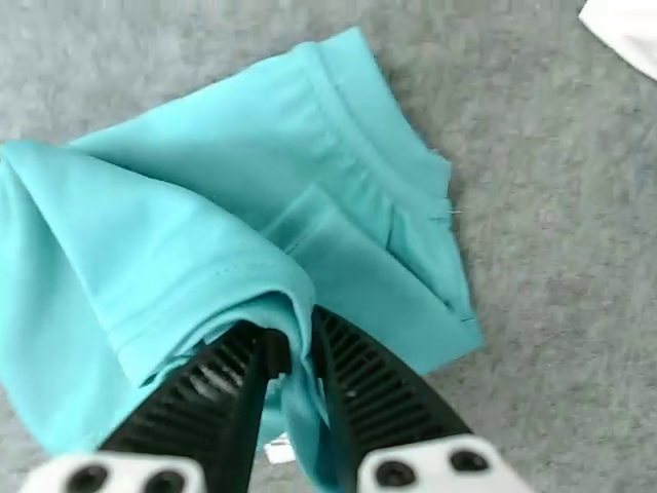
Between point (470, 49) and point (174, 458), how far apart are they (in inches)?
6.71

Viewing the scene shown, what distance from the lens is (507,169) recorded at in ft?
0.609

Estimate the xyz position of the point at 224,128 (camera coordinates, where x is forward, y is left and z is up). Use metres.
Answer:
(0.160, 0.032, 0.039)

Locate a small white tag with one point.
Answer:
[275,448]

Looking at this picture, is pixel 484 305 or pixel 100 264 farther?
pixel 484 305

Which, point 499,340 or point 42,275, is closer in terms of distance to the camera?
point 42,275

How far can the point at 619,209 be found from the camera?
7.47 inches

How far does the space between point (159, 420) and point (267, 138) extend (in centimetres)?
10.3

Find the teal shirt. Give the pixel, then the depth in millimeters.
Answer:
(267, 195), 165 millimeters

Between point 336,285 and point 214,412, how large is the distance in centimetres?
8.5

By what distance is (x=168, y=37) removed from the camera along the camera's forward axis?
17.5 cm

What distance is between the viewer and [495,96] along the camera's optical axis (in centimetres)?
18.2

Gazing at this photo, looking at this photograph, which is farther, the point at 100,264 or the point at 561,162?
the point at 561,162

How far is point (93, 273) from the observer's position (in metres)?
0.141

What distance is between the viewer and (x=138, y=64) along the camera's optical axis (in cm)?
17.5

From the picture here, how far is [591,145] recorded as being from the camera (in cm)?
18.5

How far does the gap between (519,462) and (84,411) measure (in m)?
0.180

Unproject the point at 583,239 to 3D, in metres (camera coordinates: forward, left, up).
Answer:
(0.191, -0.108, 0.001)

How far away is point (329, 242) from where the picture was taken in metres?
0.166
